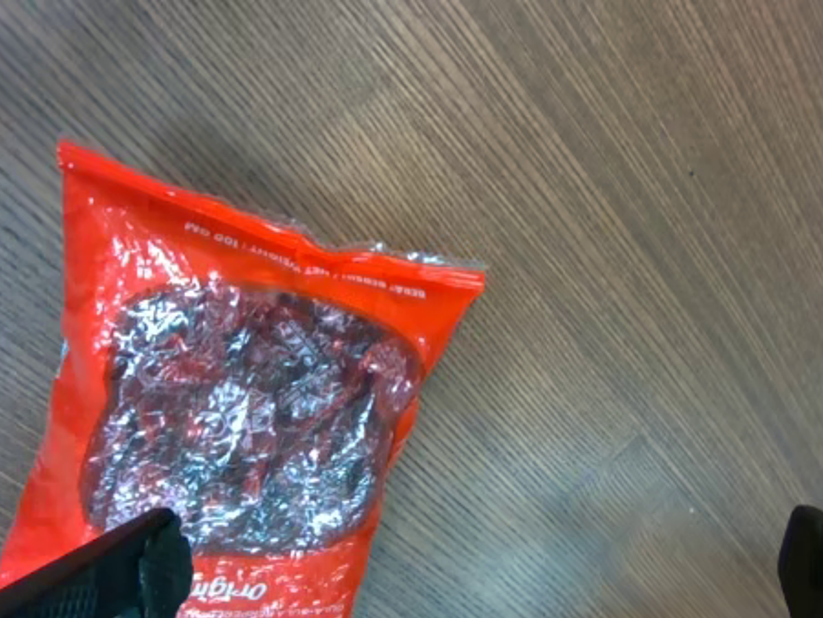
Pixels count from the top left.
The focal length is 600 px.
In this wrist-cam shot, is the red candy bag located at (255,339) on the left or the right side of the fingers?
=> left
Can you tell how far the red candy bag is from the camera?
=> 15.3 centimeters
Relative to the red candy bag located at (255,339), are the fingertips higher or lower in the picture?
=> lower
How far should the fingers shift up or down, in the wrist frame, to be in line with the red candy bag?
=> 0.3 centimeters up
